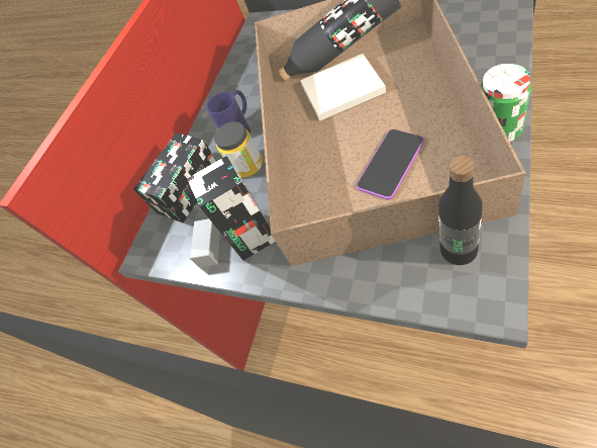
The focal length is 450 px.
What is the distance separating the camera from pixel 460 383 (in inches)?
54.90

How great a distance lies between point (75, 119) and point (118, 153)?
124mm

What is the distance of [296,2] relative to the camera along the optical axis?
1259 mm

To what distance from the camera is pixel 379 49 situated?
1.07 meters

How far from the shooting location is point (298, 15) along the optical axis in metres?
1.06

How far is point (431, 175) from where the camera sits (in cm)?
85.1

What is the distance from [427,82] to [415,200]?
0.40m

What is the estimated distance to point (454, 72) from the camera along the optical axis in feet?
3.02

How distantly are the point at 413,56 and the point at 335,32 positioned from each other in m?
0.20

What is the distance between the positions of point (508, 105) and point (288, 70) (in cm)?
52.0

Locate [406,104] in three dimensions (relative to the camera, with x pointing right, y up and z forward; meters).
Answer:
(0.232, 0.256, 0.959)

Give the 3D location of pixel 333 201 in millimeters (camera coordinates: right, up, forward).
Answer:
(69, 44, 880)

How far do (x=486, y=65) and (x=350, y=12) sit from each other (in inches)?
12.43

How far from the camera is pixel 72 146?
2.740 feet

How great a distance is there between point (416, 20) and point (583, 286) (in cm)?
98.8

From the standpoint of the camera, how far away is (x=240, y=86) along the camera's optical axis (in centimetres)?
114.4

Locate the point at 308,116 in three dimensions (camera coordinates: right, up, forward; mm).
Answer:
(23, 243, 1019)

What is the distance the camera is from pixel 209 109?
3.248 feet
